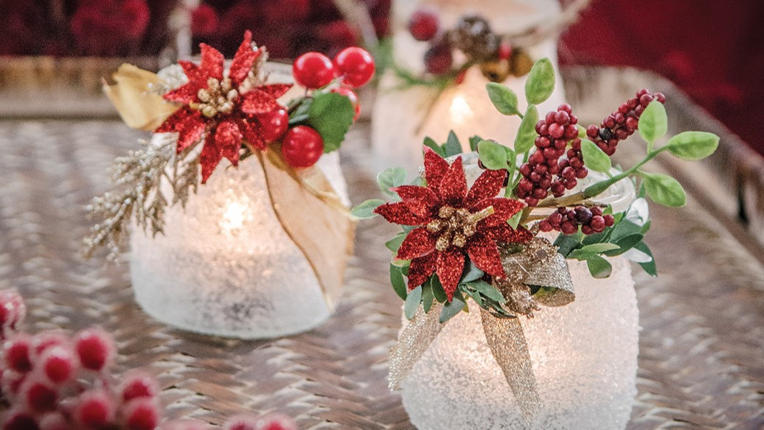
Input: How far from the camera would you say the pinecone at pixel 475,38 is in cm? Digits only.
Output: 60.0
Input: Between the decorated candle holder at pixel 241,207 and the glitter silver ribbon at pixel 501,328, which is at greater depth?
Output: decorated candle holder
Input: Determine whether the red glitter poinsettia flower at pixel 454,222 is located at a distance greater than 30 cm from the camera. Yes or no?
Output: Yes.
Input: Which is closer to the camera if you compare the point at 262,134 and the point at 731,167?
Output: point at 262,134
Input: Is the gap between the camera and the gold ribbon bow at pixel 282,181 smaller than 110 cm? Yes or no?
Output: Yes.
